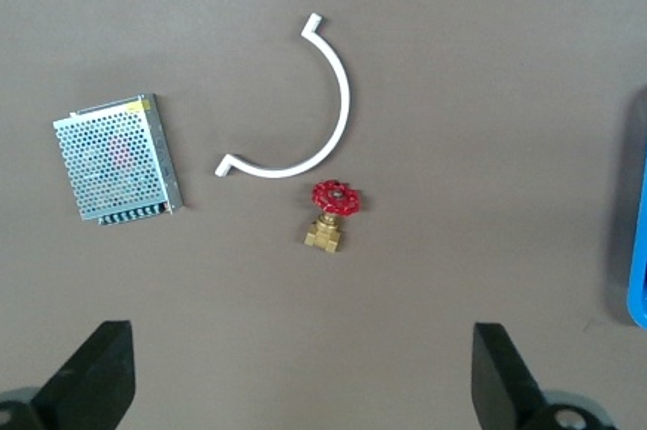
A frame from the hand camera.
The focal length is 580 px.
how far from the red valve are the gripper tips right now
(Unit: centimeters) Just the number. 42.9
